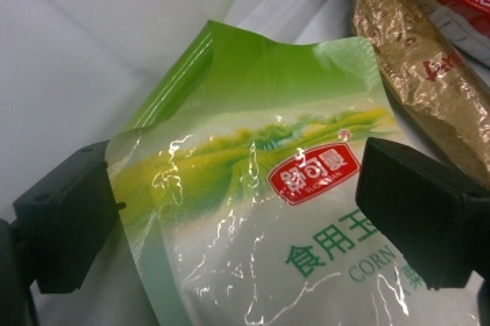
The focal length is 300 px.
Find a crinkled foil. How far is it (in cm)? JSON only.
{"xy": [453, 105], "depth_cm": 17.0}
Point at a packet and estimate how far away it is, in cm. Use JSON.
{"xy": [260, 251], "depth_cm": 9.7}
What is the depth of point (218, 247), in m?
0.094
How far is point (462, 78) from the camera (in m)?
0.173
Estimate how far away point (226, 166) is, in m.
0.105
